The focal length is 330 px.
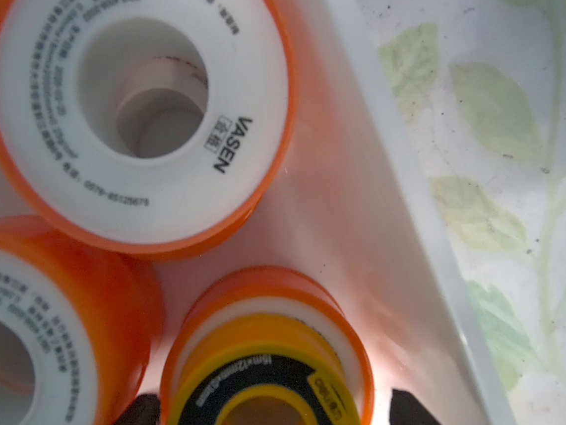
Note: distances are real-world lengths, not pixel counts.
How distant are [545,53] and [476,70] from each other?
0.095ft

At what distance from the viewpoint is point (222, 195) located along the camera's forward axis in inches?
2.95

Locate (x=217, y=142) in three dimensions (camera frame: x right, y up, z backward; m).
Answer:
(-0.015, 0.014, -0.074)

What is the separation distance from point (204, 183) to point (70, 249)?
40 mm

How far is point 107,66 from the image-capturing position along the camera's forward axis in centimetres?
7.8

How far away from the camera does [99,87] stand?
0.258 feet

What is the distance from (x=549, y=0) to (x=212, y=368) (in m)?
0.176

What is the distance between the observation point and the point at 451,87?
134 millimetres

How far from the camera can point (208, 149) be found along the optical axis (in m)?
0.074

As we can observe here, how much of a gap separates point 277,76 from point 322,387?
0.069 m

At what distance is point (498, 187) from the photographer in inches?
5.45

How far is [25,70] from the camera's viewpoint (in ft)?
0.225

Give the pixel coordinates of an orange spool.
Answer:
(261, 284)

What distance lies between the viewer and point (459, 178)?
5.39 inches

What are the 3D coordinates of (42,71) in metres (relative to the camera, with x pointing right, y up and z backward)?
(-0.051, 0.028, -0.069)

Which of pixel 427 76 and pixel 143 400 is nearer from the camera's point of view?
pixel 143 400

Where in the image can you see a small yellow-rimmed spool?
[261,404]
